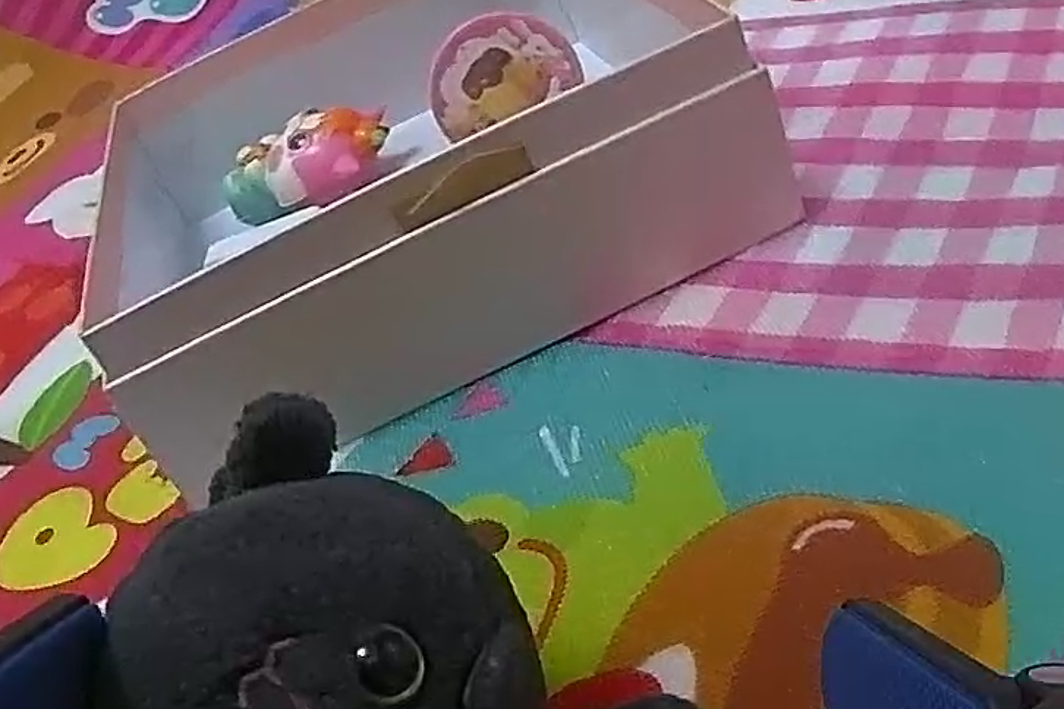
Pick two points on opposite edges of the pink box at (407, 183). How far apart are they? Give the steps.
Actual size ~ 19.3 cm
Endpoints: (84, 338), (739, 26)
Size in pixels = sqrt((739 - 84)**2 + (338 - 26)**2) = 726 px
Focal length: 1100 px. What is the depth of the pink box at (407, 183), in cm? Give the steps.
Depth = focal length * actual size / size in pixels = 1100 * 19.3 / 726 = 29.2 cm
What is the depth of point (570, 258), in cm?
29.6
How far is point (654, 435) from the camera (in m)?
0.263
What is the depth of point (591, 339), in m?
0.305
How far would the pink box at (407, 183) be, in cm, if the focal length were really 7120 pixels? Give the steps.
Depth = focal length * actual size / size in pixels = 7120 * 19.3 / 726 = 189.3 cm
